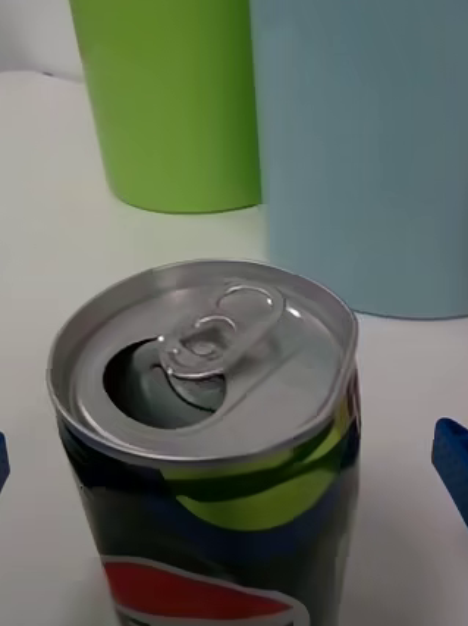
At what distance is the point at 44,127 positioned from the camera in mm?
557

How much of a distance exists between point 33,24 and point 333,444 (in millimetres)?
798

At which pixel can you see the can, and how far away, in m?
[210,497], 0.081 m

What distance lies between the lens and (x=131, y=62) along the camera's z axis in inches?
12.64

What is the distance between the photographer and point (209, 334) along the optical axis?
0.10 metres

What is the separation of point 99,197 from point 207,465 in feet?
1.17

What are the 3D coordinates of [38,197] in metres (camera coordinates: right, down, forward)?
(-0.143, -0.084, 0.413)

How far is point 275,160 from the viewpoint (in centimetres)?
26.9

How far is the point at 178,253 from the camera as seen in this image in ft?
1.09

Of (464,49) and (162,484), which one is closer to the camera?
(162,484)

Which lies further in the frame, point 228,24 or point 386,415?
point 228,24

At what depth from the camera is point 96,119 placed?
1.226 ft

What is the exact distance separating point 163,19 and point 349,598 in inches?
11.12

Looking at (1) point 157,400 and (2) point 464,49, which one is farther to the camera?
(2) point 464,49

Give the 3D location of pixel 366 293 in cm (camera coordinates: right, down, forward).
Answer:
(6.0, -0.9, 26.7)

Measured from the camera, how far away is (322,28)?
21.1 centimetres

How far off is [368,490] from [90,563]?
3.61 inches

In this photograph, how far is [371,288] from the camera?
0.26 m
